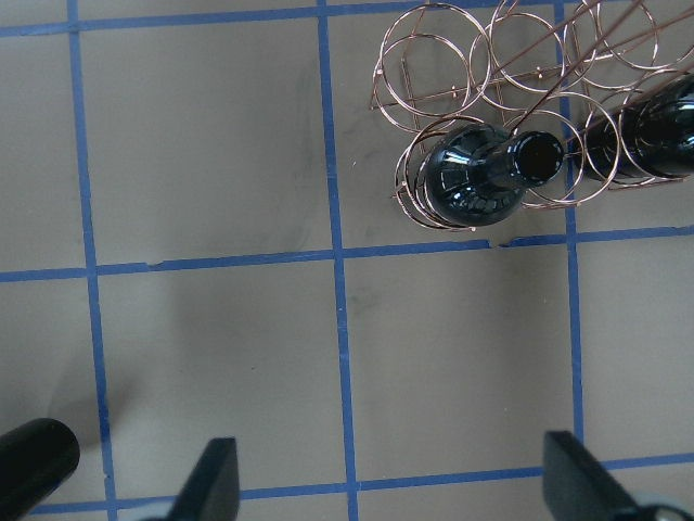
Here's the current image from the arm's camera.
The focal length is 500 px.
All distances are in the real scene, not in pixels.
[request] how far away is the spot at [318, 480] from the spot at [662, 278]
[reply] 409mm
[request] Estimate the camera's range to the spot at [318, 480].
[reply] 513mm
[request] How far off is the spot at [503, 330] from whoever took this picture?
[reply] 511mm
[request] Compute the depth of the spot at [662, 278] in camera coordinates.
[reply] 514mm
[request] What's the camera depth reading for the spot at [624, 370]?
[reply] 517mm
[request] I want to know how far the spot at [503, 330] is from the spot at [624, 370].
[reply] 134mm
